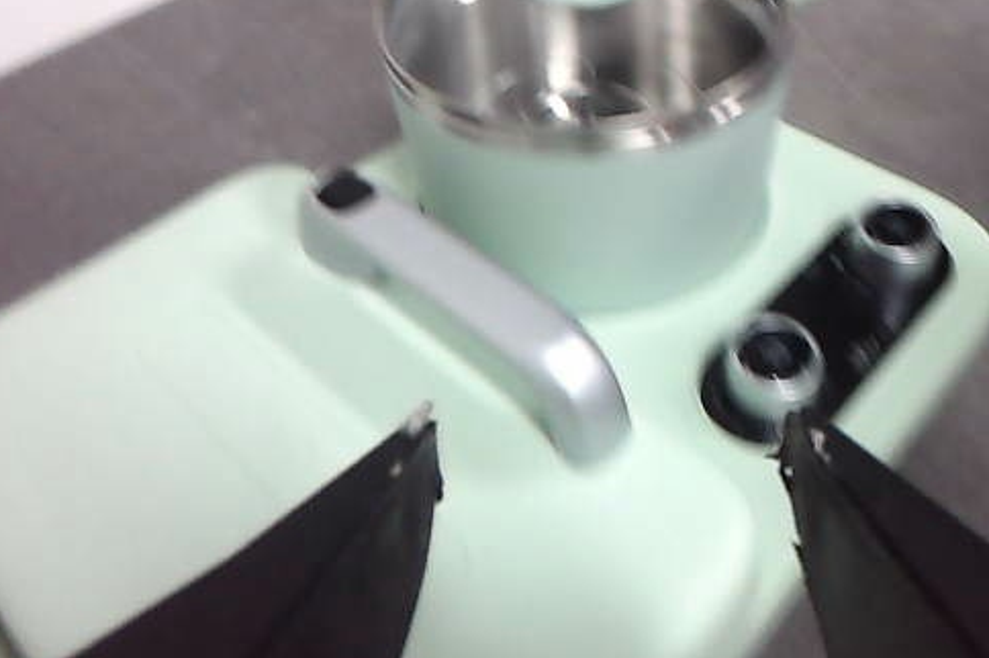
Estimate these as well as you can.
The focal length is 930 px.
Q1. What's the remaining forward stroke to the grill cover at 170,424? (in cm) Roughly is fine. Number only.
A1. 15

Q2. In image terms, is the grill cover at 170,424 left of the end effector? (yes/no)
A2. Yes.

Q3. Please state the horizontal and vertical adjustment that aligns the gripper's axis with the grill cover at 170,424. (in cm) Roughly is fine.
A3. left 14, down 9

